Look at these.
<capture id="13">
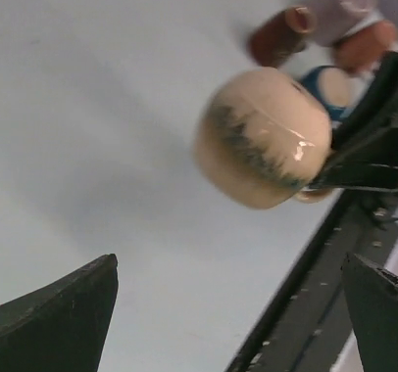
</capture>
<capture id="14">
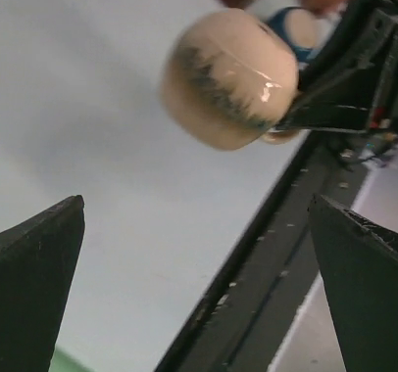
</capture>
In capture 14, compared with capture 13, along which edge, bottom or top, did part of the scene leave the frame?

Top.

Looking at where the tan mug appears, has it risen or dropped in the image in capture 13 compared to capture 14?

Dropped.

